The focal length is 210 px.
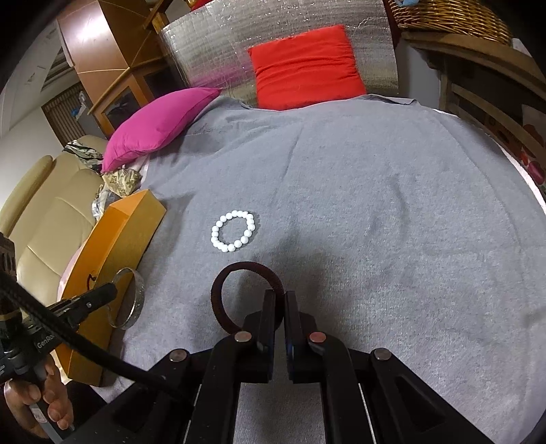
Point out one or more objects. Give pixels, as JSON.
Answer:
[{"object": "maroon hair tie", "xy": [232, 273]}]

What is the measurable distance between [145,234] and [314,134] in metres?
0.37

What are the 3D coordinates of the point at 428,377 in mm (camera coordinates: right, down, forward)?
(121, 108, 106)

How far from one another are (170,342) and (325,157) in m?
0.34

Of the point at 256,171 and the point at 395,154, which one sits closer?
the point at 395,154

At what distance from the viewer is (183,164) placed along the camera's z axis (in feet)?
1.70

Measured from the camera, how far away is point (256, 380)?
63 mm

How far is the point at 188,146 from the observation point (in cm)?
52.8

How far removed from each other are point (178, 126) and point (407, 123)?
576 millimetres

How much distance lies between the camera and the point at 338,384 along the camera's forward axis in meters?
0.05

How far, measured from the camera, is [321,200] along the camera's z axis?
0.25 metres

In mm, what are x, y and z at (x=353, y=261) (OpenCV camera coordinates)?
(75, 20, 192)

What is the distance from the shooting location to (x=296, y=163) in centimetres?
32.4

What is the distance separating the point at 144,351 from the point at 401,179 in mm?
402

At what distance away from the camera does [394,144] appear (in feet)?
0.94

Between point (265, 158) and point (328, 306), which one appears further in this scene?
point (265, 158)

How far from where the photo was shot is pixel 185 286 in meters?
0.24

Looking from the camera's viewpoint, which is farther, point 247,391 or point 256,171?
point 256,171
